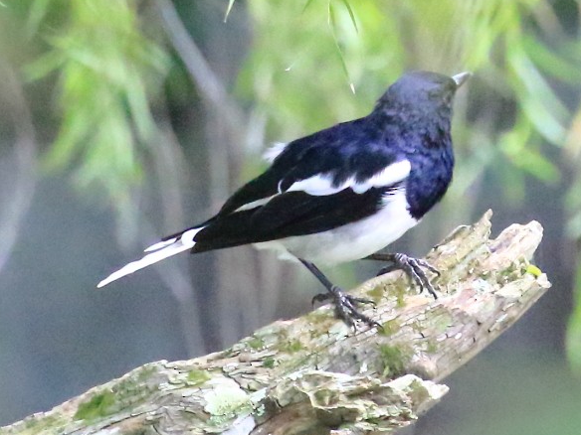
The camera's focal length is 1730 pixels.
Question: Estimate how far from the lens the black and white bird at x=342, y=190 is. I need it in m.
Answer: about 0.727 metres

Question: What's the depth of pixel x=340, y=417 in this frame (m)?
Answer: about 0.578 metres

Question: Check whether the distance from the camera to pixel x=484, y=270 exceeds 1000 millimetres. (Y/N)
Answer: N

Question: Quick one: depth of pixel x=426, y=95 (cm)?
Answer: about 73.6 centimetres

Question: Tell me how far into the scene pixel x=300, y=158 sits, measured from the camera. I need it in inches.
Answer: about 28.8 inches

